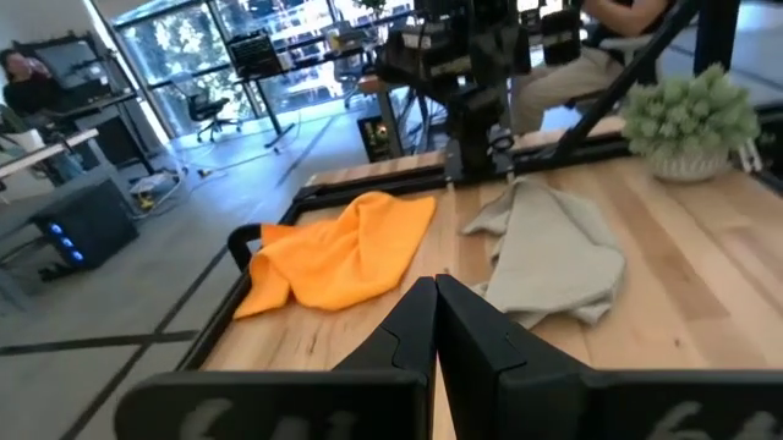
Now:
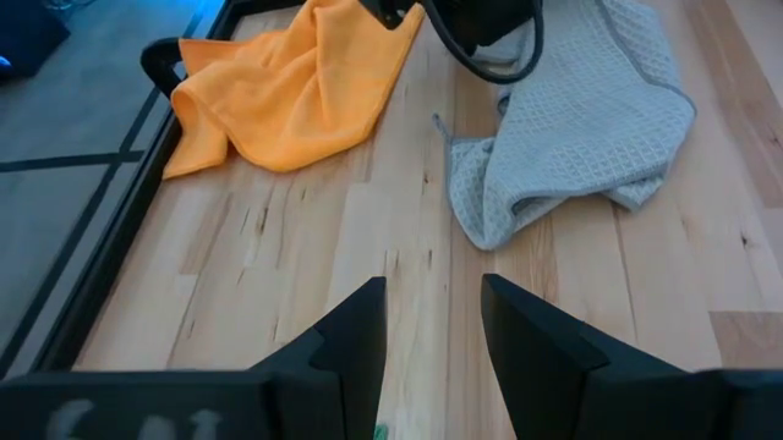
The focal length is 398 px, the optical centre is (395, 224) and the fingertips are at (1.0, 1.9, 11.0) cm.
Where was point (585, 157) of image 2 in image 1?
[554, 287]
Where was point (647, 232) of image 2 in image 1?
[605, 340]
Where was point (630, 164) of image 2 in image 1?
[586, 291]
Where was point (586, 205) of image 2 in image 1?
[560, 324]
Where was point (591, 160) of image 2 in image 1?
[558, 289]
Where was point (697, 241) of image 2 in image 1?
[644, 344]
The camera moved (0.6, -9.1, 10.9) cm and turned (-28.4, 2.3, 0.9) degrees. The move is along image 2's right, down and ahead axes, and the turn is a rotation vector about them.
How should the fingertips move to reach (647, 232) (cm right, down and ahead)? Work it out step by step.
In image 1: (605, 340)
Lens distortion: small
With the camera's turn undone = (605, 340) rotated by (28.4, -2.3, -0.9) degrees = (582, 135)
Parallax in y = 135 − 232 = -97 px
Pixels from centre = 135 − 224 = -89 px
Depth = (focal length × move down − pixels from centre × move ahead) / parallax = (398 × (-9.1) − (-89) × 10.9) / (-97) = (-3621.8 − (-970.1)) / (-97) = -2651.7 / (-97) = 27.3 cm
Right of the camera ≈ 17.5 cm
Down from the camera ≈ 0.6 cm
Offset = (right, down, depth) − fingertips = (17.5, 0.6, 27.3) − (1.0, 1.9, 11.0) = (16.5, -1.3, 16.3) cm
Between the fingers? no
